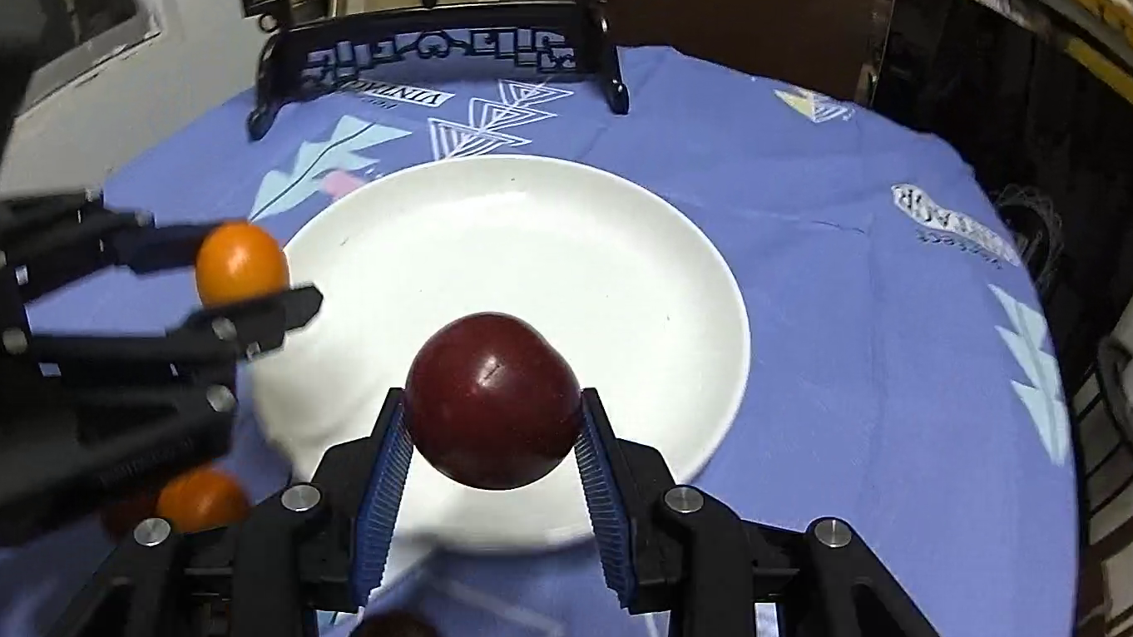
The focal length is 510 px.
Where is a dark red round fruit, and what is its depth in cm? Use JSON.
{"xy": [493, 398], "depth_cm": 9.7}
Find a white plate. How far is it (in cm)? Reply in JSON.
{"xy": [567, 249], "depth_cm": 31.4}
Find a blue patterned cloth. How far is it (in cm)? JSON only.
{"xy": [905, 406], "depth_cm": 21.2}
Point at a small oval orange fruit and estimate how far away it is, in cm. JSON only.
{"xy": [239, 259], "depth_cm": 15.5}
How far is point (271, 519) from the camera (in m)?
0.07
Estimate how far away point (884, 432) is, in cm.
20.4
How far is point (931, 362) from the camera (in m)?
0.23
